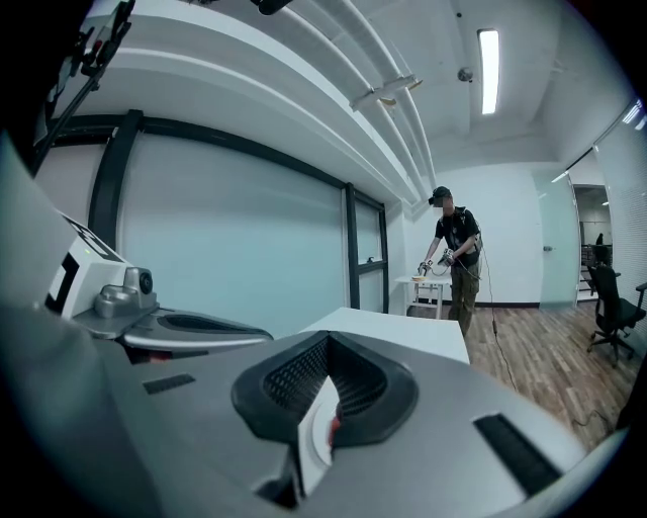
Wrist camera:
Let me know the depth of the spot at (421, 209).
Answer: The image puts the spot at (421, 209) at a depth of 2.61 m.
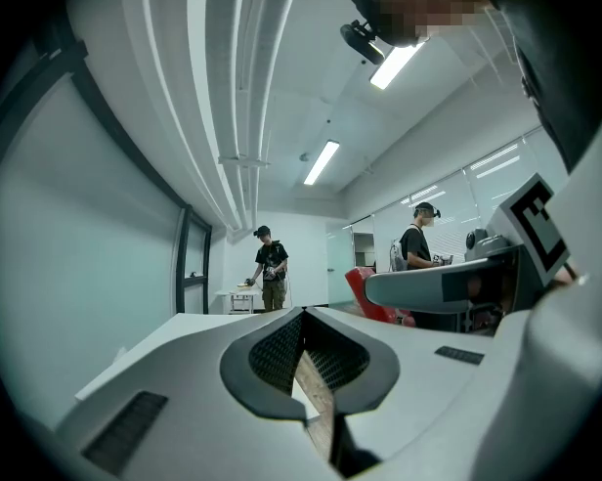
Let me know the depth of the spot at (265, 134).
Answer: The image puts the spot at (265, 134) at a depth of 2.13 m.
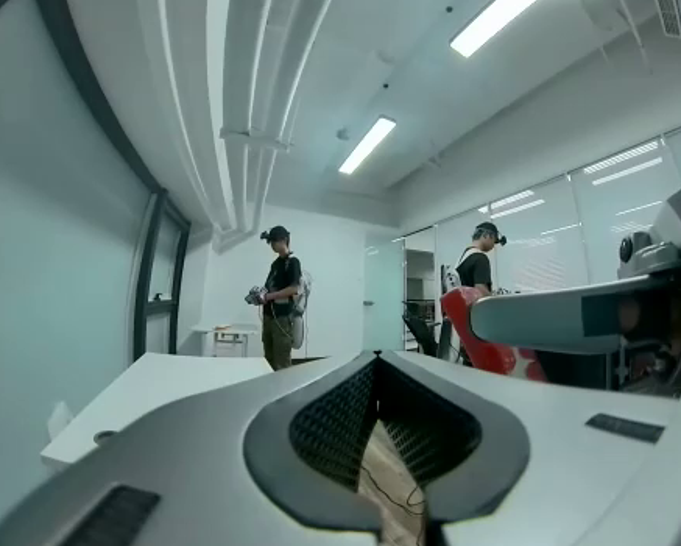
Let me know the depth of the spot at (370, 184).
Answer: The image puts the spot at (370, 184) at a depth of 4.46 m.
